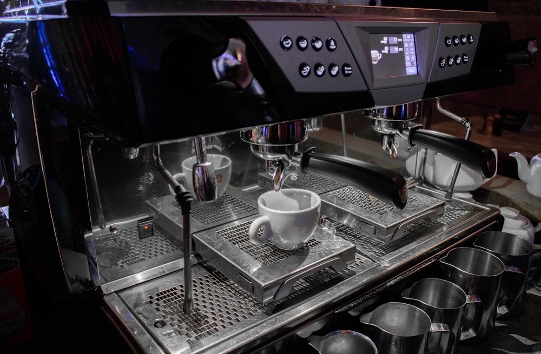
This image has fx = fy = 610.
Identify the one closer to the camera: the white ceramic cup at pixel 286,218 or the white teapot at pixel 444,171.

white ceramic cup

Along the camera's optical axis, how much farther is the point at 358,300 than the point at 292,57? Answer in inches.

7

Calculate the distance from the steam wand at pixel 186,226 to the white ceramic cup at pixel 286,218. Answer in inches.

7

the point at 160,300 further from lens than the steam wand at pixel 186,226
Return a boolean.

True

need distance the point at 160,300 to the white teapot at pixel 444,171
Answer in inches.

30

